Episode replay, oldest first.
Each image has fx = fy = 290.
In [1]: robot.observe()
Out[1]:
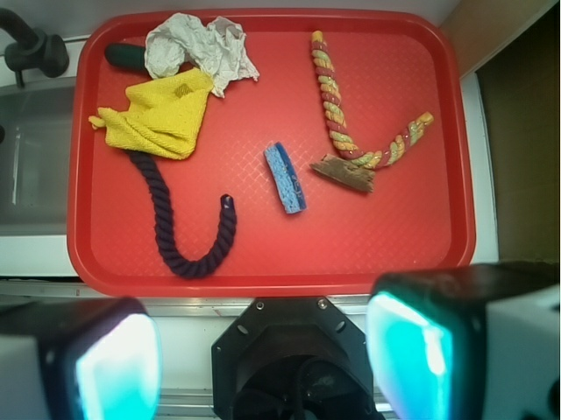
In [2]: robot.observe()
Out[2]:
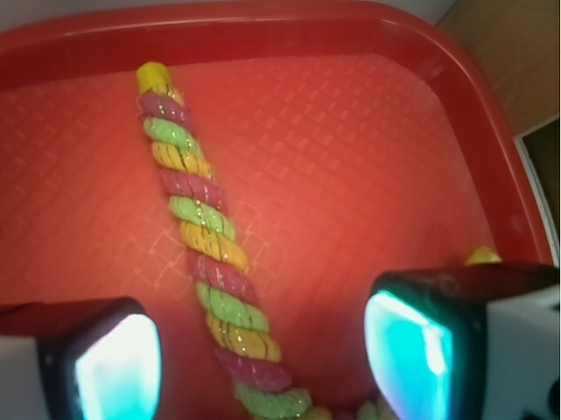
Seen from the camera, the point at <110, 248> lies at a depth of 100 millimeters.
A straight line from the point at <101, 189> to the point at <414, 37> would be 152 millimeters long.
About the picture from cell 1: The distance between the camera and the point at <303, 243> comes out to 294 millimeters.
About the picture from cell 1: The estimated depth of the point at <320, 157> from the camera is 302 millimeters.
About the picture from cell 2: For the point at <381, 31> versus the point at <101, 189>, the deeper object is the point at <381, 31>.
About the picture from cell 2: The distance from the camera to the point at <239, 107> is 120 millimeters.
